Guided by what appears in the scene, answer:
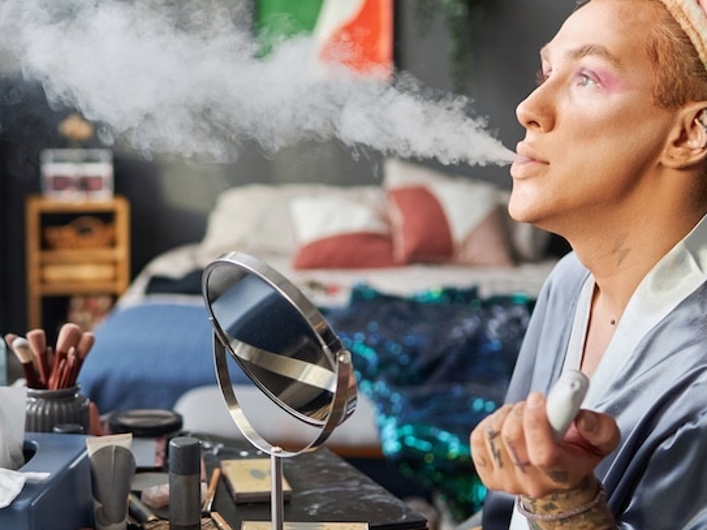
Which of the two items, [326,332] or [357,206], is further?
[357,206]

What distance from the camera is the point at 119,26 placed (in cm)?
549

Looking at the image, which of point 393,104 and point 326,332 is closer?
point 326,332

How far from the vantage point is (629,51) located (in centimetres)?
137

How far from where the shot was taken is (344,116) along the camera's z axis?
5.00m

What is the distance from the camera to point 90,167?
5.81 meters

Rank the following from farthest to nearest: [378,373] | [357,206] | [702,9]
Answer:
[357,206]
[378,373]
[702,9]

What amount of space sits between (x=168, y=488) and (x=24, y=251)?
4.75m

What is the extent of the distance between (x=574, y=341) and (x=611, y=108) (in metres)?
0.34

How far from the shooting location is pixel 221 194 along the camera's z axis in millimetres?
6014

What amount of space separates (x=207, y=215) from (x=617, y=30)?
4.80 m

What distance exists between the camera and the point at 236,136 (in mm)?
6089

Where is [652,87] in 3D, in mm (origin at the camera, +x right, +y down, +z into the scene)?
(333, -197, 1360)

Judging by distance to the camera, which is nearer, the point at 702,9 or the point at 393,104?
the point at 702,9

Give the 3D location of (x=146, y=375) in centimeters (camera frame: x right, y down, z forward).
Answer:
(-58, 31, 342)

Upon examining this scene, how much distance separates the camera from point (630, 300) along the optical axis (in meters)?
1.41

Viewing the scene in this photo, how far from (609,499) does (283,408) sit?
36cm

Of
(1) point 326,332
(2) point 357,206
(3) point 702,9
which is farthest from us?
(2) point 357,206

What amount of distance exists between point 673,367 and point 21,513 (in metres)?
0.69

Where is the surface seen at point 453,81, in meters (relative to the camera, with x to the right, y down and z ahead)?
(0.48, -0.88, 5.88)

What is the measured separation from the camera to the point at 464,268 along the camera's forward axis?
5.06 meters

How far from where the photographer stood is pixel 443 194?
5377 mm

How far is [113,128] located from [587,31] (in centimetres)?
480
